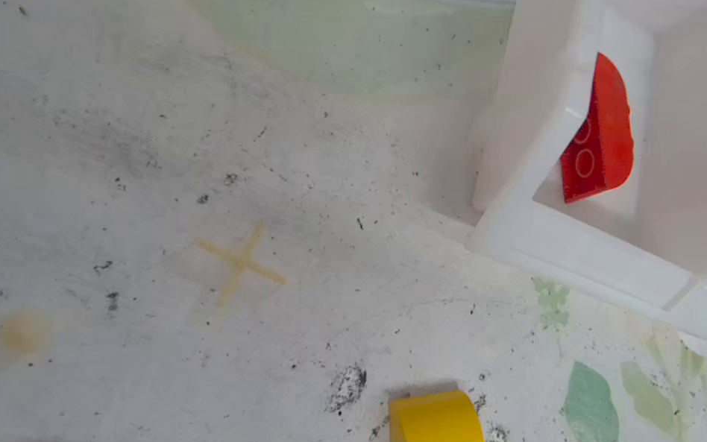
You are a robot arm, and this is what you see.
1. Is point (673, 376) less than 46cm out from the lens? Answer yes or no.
yes
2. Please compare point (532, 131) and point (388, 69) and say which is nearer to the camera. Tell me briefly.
Between point (532, 131) and point (388, 69), the one closer to the camera is point (532, 131).
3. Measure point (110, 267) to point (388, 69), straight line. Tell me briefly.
Point (388, 69) lies at a distance from point (110, 267) of about 12.7cm.
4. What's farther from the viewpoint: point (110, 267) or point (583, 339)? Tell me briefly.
Of the two, point (110, 267) and point (583, 339), the farther is point (583, 339).
